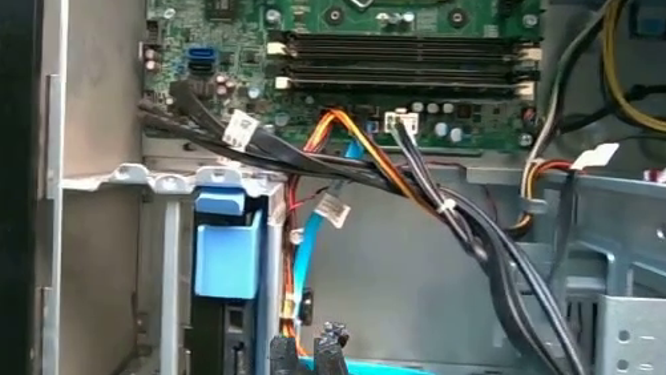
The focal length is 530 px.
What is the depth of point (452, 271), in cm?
34.1
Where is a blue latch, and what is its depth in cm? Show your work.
Pixel: (227, 249)
Edge pixels: (225, 298), (229, 226)
Size in pixels = √((229 − 225)² + (298 − 226)²) = 72 px
Real size ≈ 2.6 cm
Distance from the camera = focal length × real size ÷ size in pixels = 530 × 2.6 ÷ 72 = 19.1 cm
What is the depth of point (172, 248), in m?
0.196
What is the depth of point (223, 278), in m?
0.192
